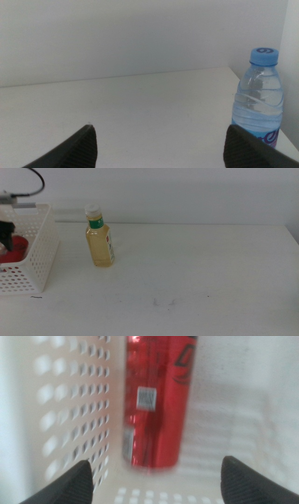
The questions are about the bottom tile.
Euclidean distance to the basket at column 70, row 406 from fingertips ... 8.2cm
gripper tip distance to the red can at column 156, row 401 ... 8.1cm
